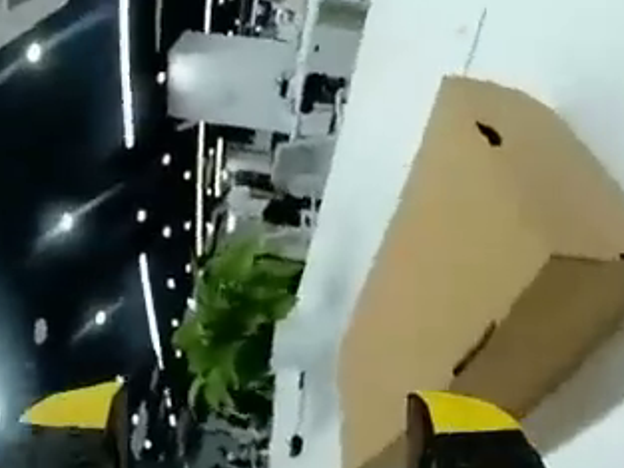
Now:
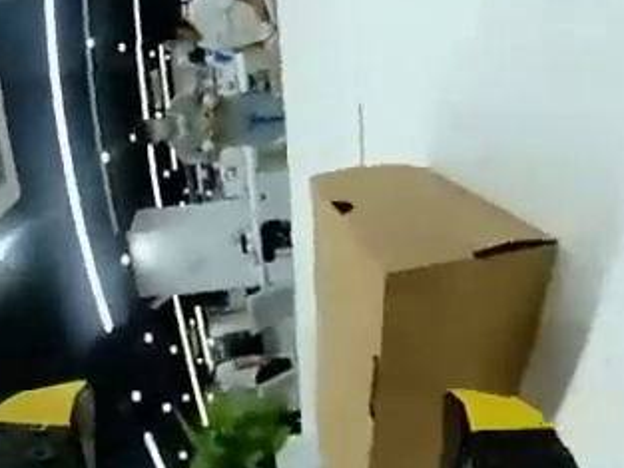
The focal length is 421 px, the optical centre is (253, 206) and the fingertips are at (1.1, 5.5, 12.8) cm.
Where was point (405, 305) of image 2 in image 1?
[546, 284]
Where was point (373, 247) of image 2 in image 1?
[528, 209]
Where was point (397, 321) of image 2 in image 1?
[531, 297]
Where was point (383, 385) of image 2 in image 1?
[486, 350]
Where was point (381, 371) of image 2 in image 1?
[492, 338]
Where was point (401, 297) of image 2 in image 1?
[547, 277]
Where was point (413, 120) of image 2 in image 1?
[541, 56]
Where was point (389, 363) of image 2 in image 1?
[503, 332]
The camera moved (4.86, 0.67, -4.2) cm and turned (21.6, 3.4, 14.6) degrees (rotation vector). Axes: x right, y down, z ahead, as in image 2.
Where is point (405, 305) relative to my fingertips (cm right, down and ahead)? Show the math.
In image 1: (546, 284)
Lens distortion: too large to triangulate
Estimated depth ≈ 16.0 cm
Right of the camera ≈ 6.2 cm
Down from the camera ≈ 4.0 cm
Offset = (right, down, depth) - fingertips = (6.2, 4.0, 16.0) - (1.1, 5.5, 12.8) = (5.1, -1.5, 3.2) cm
Between the fingers? no
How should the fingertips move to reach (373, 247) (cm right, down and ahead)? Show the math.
In image 1: (528, 209)
Lens distortion: too large to triangulate
Estimated depth ≈ 17.7 cm
Right of the camera ≈ 5.2 cm
Down from the camera ≈ 1.8 cm
Offset = (right, down, depth) - fingertips = (5.2, 1.8, 17.7) - (1.1, 5.5, 12.8) = (4.1, -3.7, 4.9) cm
Between the fingers? no
